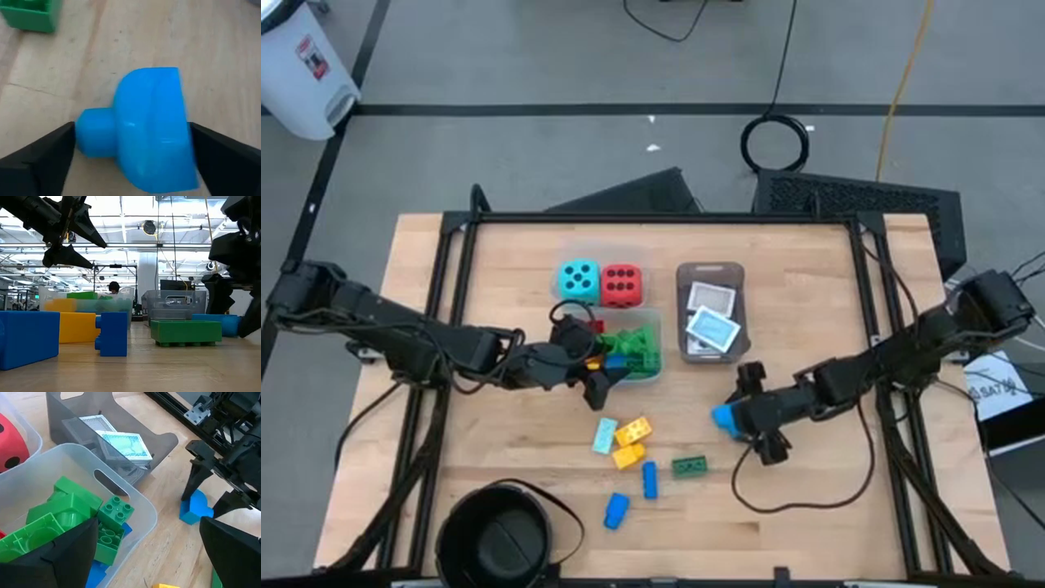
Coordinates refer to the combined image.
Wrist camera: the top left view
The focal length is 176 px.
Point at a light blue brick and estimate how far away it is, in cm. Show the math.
Location: (149, 128)
Endpoints: (77, 144), (188, 125)
Size in pixels = sqrt((188 - 77)^2 + (144 - 125)^2) = 113 px
Real size ≈ 5.7 cm
Depth = focal length * real size / size in pixels = 176 * 5.7 / 113 = 8.9 cm
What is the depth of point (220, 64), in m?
0.138
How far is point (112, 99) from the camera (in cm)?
11.9
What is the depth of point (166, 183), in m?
0.078
